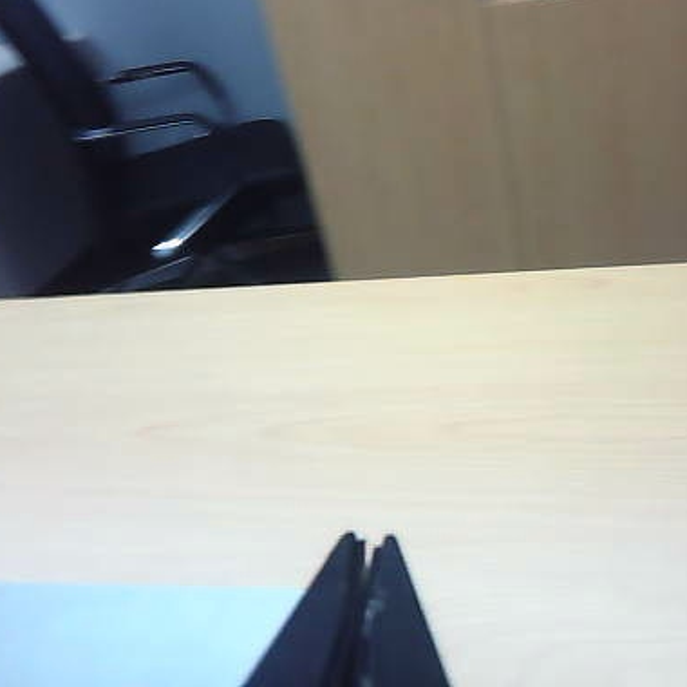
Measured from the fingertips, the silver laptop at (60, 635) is 43.2 cm away.
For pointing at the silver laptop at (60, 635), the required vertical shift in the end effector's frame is down.
